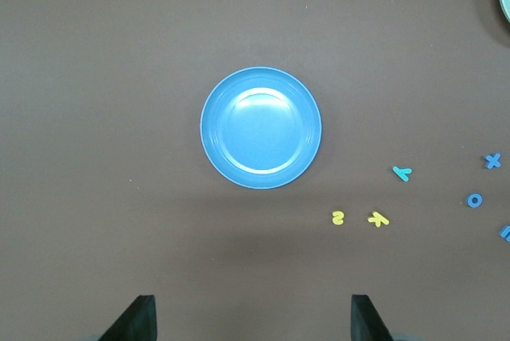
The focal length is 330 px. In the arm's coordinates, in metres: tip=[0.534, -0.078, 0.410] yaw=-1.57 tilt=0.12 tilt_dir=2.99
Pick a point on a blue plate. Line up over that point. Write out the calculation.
Blue plate: at (260, 117)
Where the gripper would land: (273, 165)
Gap right in the picture: about -0.020 m
Gap up in the picture: about 0.081 m
Picture right, in the arm's axes = (cos(yaw), sin(yaw)) = (cos(-1.57), sin(-1.57)) = (0.001, -1.000)
Picture up, in the arm's axes = (-sin(yaw), cos(yaw)) = (1.000, 0.001)
Move = gap right * picture right + gap up * picture up = -0.020 * (0.001, -1.000) + 0.081 * (1.000, 0.001) = (0.081, 0.020) m
Goal = tip + move = (0.534, -0.078) + (0.081, 0.020) = (0.615, -0.058) m
Length of the move = sqrt(0.081^2 + 0.020^2) = 0.083 m
Already lined up (within 0.02 m)? 0.083 >= 0.02, so no
